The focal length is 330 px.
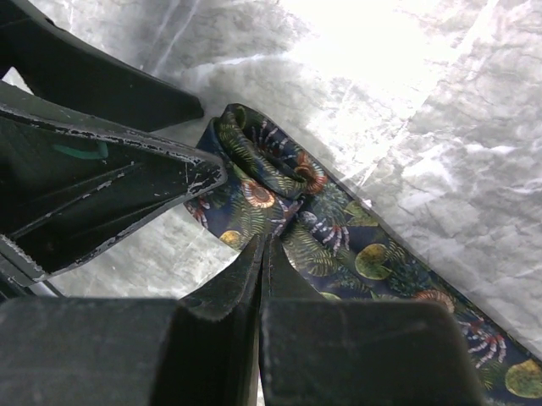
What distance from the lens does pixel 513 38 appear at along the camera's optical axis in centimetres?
13.5

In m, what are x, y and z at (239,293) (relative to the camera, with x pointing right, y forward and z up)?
(-0.009, 0.083, -0.023)

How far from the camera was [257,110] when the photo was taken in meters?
0.189

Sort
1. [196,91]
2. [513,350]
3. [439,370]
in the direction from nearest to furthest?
[439,370], [513,350], [196,91]

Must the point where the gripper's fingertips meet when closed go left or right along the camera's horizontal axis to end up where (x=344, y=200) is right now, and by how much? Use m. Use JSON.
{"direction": "right", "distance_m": 0.040}

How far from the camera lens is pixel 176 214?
0.770 feet

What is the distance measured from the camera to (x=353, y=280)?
7.13 inches

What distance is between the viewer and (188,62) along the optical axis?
0.651 feet

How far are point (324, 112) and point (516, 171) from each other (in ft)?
0.302

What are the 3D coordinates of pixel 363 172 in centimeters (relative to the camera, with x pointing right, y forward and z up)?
(4.5, 17.4, 1.5)

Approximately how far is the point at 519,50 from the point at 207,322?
16.3 cm

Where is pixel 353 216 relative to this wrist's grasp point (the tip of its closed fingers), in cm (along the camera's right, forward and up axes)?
(4.5, 2.3, 1.0)

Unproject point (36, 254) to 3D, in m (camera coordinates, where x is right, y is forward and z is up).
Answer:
(-0.088, 0.120, -0.019)

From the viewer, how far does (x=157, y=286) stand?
10.38 inches

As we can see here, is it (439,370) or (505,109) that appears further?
(505,109)

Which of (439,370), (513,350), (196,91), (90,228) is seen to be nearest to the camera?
(439,370)

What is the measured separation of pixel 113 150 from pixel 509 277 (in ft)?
0.607

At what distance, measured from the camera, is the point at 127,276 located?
276mm

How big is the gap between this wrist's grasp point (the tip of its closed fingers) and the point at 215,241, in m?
0.086

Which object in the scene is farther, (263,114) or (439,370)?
(263,114)

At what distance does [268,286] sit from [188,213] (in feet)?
0.505

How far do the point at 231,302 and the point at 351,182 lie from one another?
11.9cm

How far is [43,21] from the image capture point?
6.15 inches

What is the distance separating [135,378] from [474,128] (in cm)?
16.4

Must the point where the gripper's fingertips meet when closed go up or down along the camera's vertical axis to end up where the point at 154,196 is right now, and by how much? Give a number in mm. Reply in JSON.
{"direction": "up", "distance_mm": 20}

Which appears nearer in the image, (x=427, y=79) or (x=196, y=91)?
(x=427, y=79)

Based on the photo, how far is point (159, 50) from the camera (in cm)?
20.4
